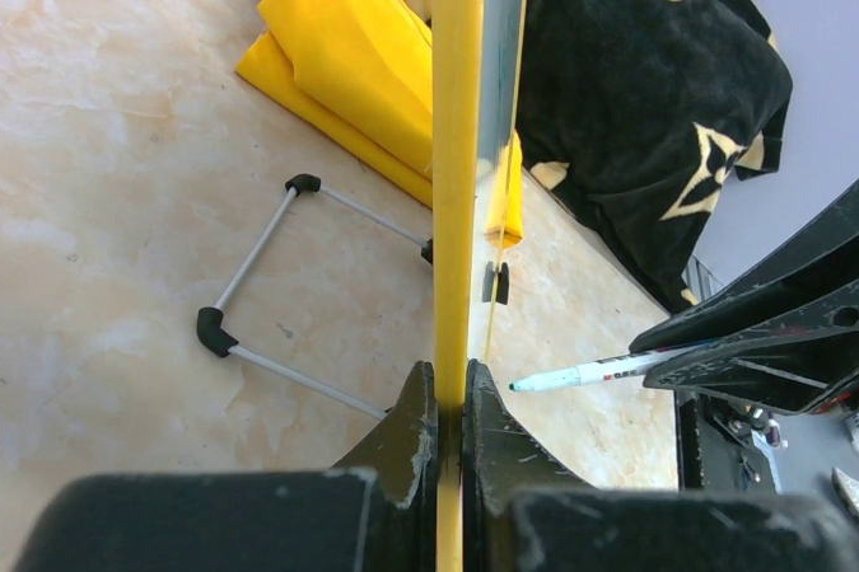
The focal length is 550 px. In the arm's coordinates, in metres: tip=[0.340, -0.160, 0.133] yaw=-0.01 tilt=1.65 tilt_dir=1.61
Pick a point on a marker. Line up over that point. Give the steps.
Marker: at (628, 365)
Going straight down, the gripper lands at: (280, 537)
Error right in the image ≈ 0.102 m
Error up in the image ≈ 0.060 m
Image right, in the arm's axes = (cos(yaw), sin(yaw)) = (cos(-0.01), sin(-0.01)) = (1.000, -0.010)
Image up, in the arm's axes = (-sin(yaw), cos(yaw)) = (0.010, 1.000)
Move = error right · image right + error up · image up = 0.102 · (1.000, -0.010) + 0.060 · (0.010, 1.000) = (0.103, 0.059) m
New position = tip + move = (0.340, -0.160) + (0.103, 0.059) = (0.443, -0.101) m
Distance to move = √(0.103² + 0.059²) = 0.119 m
Lined up before the move (within 0.02 m)? 0.119 ≥ 0.02, so no
